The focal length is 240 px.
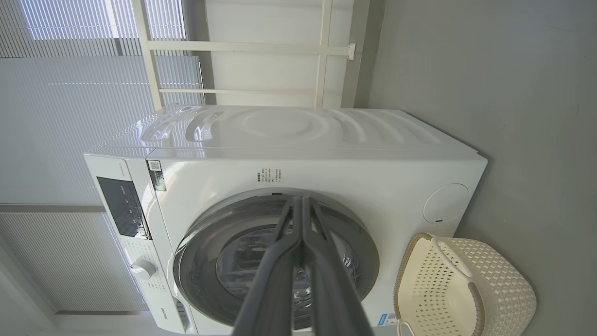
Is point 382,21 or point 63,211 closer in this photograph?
point 382,21

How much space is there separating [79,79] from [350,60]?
1.348 m

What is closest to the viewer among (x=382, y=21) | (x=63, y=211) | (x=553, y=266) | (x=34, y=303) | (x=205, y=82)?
(x=553, y=266)

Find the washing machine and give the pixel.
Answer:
[324,151]

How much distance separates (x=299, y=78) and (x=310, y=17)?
0.261 m

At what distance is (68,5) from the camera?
3.216ft

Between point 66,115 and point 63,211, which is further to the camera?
point 63,211

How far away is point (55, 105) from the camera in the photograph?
1.152 m

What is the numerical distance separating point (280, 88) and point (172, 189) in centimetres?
86.5

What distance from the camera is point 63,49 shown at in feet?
3.457

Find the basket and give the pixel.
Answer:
(469,291)

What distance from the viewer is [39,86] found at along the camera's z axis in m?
1.103

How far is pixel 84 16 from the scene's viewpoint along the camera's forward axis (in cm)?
100.6

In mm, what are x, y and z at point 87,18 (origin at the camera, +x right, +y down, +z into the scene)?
(-974, -693, 1010)

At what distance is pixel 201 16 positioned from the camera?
995mm

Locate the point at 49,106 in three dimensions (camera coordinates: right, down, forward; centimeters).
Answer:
(-130.7, -32.2, 115.3)

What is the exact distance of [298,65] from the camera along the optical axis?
1.111m

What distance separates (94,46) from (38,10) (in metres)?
0.290

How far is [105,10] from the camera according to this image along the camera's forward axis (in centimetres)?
100.5
